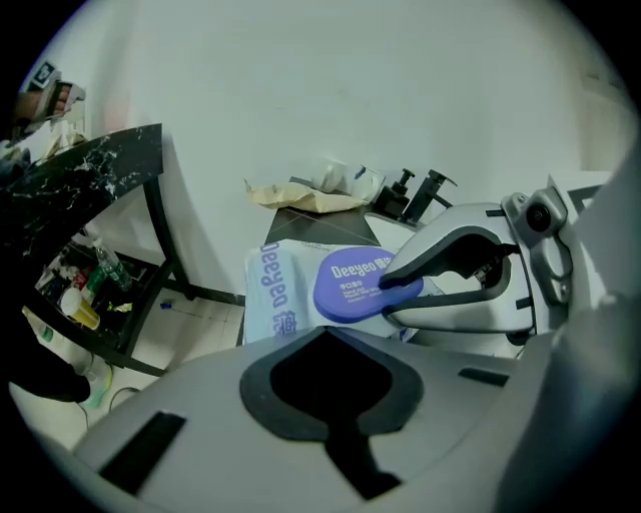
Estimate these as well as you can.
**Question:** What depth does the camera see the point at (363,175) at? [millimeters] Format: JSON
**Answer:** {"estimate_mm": 349}

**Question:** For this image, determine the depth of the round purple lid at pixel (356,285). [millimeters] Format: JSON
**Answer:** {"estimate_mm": 120}

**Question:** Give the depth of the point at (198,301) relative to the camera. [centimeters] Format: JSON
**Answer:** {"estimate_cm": 73.5}

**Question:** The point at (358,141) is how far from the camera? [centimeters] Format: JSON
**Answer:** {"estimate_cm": 33.6}

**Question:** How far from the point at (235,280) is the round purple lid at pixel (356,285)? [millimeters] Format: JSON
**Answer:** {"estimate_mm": 700}

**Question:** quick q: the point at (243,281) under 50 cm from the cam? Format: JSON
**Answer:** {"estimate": false}

